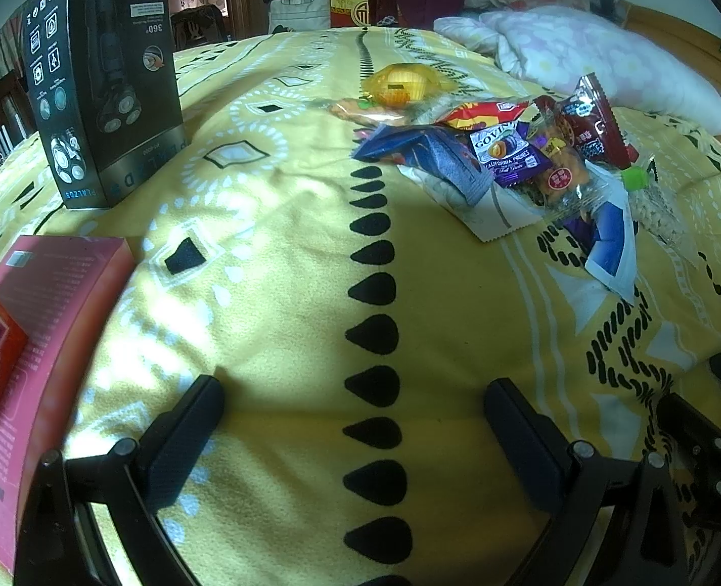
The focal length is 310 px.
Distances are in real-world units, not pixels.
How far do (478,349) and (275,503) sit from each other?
83 mm

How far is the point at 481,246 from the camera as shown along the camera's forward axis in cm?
13.4

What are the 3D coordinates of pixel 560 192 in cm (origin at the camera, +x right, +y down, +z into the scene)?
(11.9, -6.0, 14.9)

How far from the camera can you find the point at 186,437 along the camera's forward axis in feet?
0.228

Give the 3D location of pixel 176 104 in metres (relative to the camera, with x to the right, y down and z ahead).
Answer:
(-0.139, -0.146, 0.174)

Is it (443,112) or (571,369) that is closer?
(571,369)

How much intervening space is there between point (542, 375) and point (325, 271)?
9.2 cm

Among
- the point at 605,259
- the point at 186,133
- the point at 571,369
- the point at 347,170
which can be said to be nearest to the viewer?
the point at 571,369

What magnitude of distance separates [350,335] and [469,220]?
8.5 cm

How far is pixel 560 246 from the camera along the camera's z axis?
140 mm

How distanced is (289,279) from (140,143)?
0.161 metres

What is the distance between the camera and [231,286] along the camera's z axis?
11.6 centimetres

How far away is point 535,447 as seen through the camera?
64 millimetres

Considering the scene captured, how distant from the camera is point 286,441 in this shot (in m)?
0.083

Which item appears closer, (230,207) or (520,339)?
(520,339)

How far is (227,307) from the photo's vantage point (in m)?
0.110

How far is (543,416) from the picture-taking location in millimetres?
72

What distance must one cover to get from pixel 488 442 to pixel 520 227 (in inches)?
4.47

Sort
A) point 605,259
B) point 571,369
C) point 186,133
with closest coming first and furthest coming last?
point 571,369
point 605,259
point 186,133

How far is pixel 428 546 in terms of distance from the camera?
63mm

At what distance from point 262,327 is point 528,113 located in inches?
8.95

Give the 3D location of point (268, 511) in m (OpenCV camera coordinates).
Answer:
(-0.025, 0.062, 0.068)

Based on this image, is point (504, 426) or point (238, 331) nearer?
point (504, 426)
